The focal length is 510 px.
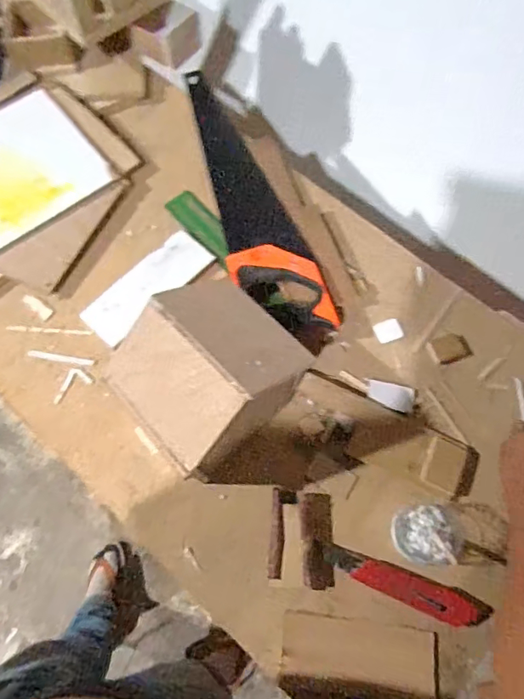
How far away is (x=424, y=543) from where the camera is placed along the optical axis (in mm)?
588

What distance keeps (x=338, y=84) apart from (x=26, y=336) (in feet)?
2.669

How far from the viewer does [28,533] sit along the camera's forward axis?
136.0 centimetres

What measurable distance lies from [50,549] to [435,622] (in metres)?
1.106

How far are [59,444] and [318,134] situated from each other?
85.8cm

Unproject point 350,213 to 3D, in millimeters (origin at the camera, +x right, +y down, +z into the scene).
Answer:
(134, -208, 776)

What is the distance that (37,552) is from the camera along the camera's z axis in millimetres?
1346

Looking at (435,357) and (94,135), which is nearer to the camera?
(435,357)

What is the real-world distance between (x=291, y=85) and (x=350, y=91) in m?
0.136

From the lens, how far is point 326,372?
0.668m

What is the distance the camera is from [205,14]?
114.6cm

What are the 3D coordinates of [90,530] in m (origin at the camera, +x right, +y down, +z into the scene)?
(-0.451, 0.476, 1.345)

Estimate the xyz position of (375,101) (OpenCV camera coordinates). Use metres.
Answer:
(0.235, -0.514, 1.059)

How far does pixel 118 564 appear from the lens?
4.228ft

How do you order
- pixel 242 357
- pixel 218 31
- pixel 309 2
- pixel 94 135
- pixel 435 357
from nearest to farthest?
pixel 242 357
pixel 435 357
pixel 94 135
pixel 309 2
pixel 218 31

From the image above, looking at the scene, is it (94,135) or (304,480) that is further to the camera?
(94,135)

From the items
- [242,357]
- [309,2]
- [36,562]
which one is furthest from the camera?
[36,562]

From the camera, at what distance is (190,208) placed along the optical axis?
30.12 inches

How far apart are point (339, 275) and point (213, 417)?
0.321 m

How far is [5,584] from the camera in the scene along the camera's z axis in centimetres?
132.2

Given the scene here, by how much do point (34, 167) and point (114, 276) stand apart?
7.39 inches

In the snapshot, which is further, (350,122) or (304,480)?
(350,122)

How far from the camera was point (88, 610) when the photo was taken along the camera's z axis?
44.26 inches
